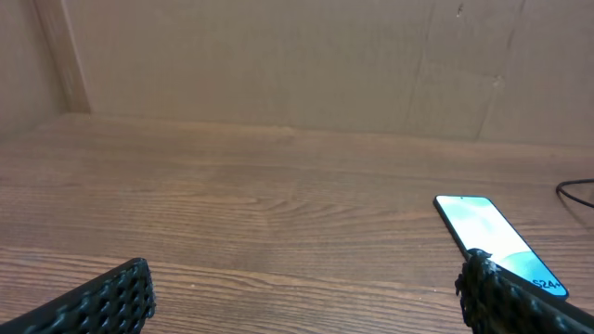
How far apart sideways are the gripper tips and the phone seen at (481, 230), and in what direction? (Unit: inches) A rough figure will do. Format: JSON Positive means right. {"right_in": 9}
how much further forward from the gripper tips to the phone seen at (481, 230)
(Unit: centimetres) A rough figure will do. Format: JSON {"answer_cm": 22}
